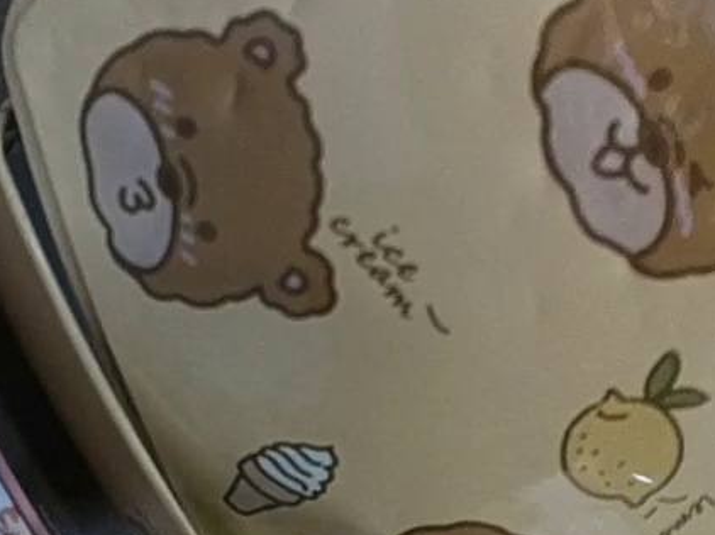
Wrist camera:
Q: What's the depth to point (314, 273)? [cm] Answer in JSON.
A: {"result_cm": 7.2}
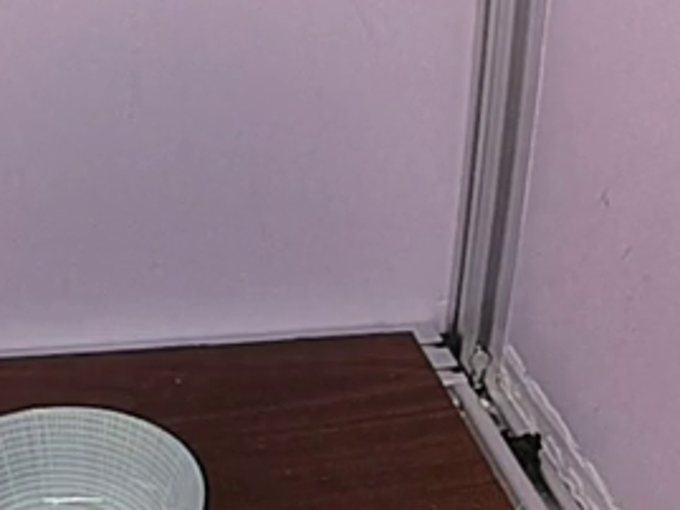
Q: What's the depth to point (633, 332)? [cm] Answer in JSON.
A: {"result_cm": 36.8}
